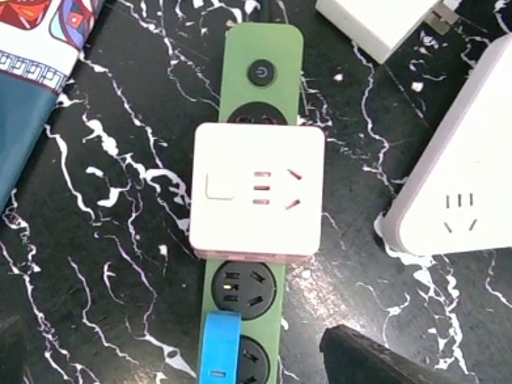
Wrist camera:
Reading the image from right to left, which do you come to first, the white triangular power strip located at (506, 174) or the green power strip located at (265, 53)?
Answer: the white triangular power strip
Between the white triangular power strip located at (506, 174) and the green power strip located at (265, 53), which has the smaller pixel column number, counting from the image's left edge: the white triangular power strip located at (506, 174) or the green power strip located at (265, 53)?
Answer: the green power strip
